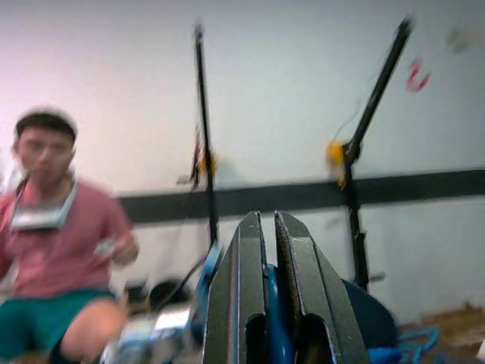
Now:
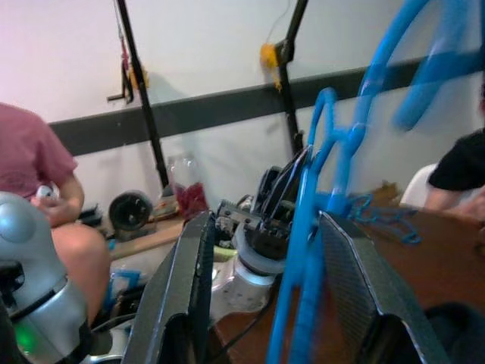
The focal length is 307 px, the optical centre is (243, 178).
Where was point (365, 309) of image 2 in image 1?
on the gripper
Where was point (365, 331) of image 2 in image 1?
on the gripper
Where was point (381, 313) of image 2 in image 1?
on the gripper
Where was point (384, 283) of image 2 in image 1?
on the gripper
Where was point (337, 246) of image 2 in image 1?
on the gripper
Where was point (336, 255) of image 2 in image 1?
on the gripper
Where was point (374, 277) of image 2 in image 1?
on the gripper
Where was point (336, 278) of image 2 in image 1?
on the gripper
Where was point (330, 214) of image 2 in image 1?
on the gripper
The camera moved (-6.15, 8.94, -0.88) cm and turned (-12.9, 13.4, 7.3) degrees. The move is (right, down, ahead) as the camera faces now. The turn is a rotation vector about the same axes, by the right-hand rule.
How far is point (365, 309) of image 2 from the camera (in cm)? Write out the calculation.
In image 1: it moves with the camera, so can't triangulate
Depth ≈ 7.2 cm
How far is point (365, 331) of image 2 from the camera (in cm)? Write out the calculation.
In image 1: it moves with the camera, so can't triangulate
Depth ≈ 7.1 cm
